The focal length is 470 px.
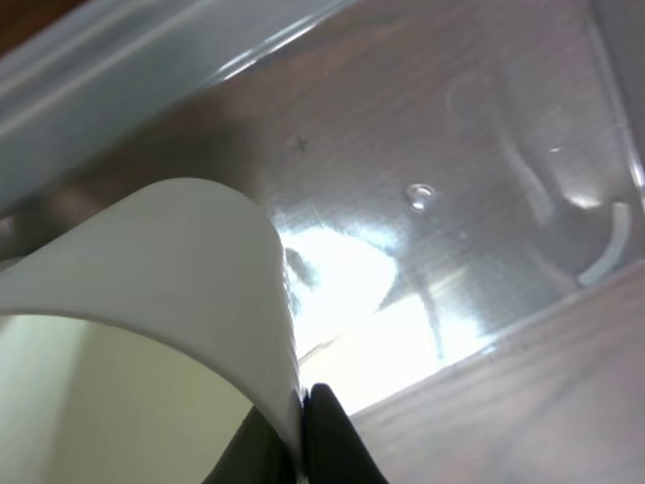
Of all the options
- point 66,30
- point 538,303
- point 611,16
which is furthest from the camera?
point 538,303

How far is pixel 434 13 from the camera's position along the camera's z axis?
17.0 cm

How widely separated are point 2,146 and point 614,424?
305 millimetres

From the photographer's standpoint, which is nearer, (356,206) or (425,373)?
(356,206)

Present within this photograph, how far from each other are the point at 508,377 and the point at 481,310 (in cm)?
4.0

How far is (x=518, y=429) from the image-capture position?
234 millimetres

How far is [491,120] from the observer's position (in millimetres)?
184

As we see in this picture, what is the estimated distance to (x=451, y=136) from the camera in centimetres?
18.4

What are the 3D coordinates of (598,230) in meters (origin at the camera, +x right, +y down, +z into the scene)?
(0.117, -0.005, 0.205)

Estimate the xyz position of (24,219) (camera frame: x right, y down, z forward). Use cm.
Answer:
(-11.8, -0.9, 17.5)

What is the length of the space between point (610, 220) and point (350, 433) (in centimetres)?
18.1

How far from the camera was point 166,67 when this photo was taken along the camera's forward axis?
16.4 cm

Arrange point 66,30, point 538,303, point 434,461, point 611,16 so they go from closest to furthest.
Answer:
point 66,30
point 611,16
point 538,303
point 434,461

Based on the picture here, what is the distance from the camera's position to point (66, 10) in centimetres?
15.5

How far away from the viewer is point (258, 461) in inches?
2.43

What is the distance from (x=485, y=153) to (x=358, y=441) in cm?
14.7

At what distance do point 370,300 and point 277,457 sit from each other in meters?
0.139

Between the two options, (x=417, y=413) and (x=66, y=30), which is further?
(x=417, y=413)

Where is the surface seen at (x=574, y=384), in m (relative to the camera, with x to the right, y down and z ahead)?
(0.120, 0.068, 0.229)

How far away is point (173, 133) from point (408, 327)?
5.07 inches

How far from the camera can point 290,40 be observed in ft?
0.546

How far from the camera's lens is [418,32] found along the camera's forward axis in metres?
0.171
